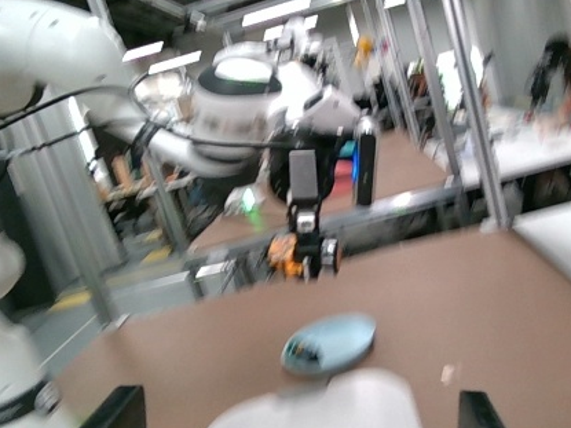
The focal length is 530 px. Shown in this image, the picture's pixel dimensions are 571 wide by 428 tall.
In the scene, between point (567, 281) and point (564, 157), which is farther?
point (564, 157)

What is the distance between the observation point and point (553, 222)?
129.9 cm

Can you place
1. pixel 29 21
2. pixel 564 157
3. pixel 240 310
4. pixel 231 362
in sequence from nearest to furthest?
pixel 29 21
pixel 231 362
pixel 240 310
pixel 564 157

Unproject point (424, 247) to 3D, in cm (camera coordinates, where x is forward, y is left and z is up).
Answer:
(140.8, -37.5, -8.9)

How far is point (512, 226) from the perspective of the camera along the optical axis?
1.36m

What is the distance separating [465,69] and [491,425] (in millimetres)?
1387

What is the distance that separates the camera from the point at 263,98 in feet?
2.29

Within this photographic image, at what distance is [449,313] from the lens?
3.275 feet

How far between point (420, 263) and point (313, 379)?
48.7 cm

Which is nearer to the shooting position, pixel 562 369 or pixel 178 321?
pixel 562 369

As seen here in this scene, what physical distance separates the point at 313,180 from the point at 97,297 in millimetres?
1106

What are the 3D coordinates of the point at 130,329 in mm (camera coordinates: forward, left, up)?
(1511, 422, -316)

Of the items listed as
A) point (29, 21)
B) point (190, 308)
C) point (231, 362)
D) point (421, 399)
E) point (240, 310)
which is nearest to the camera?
point (29, 21)

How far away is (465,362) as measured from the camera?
82.3cm

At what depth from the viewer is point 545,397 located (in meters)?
0.68

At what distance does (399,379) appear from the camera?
841 mm

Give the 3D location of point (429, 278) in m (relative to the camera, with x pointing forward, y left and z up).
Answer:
(1.192, -0.330, -0.148)

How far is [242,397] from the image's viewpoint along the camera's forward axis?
0.95 m

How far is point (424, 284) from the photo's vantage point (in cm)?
116.6

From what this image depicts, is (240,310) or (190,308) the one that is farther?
(190,308)

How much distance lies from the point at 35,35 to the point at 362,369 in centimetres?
69.8

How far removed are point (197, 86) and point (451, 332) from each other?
0.60 m

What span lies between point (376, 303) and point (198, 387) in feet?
1.32
